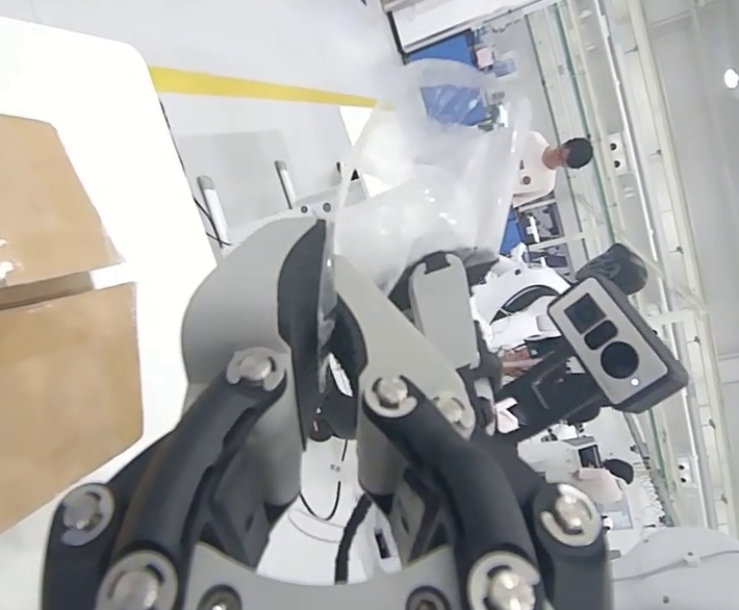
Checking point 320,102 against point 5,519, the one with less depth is point 5,519.
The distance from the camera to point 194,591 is 0.06m.
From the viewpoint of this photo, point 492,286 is 1.96m away.
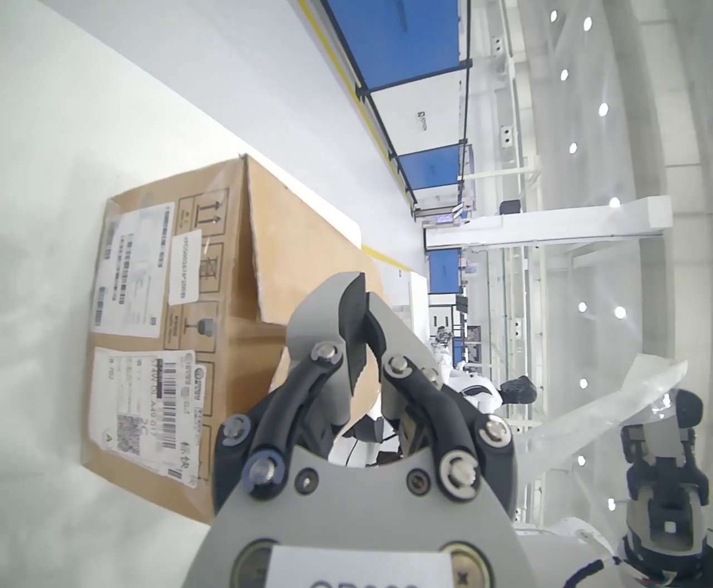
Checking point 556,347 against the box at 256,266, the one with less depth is the box at 256,266.
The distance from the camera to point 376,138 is 3.35m.
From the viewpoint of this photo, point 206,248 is 0.17m away.
